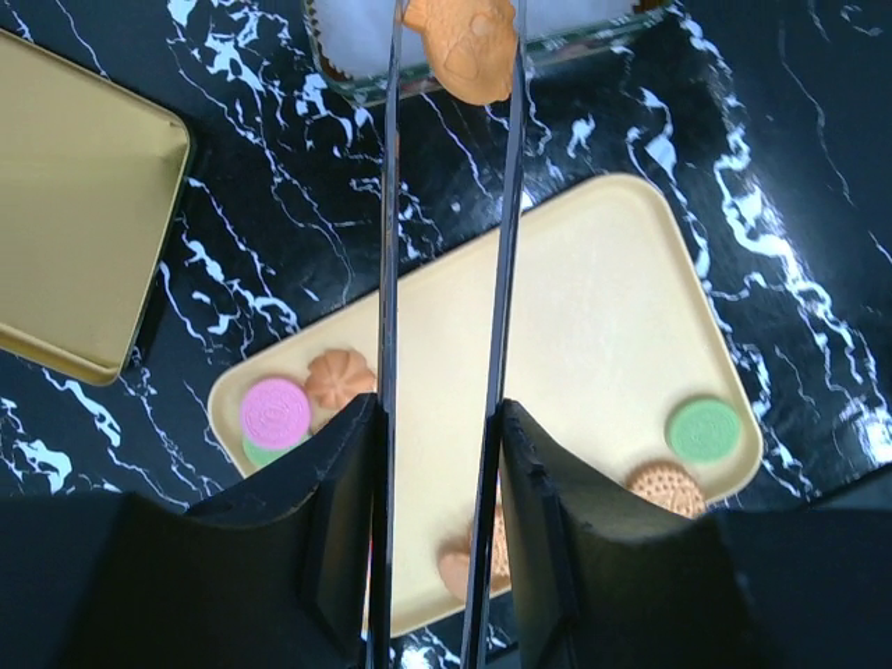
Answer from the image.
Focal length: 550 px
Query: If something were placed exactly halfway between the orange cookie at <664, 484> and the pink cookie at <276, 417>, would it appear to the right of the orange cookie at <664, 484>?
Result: no
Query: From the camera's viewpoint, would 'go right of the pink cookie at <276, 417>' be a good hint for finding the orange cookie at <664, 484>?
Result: yes
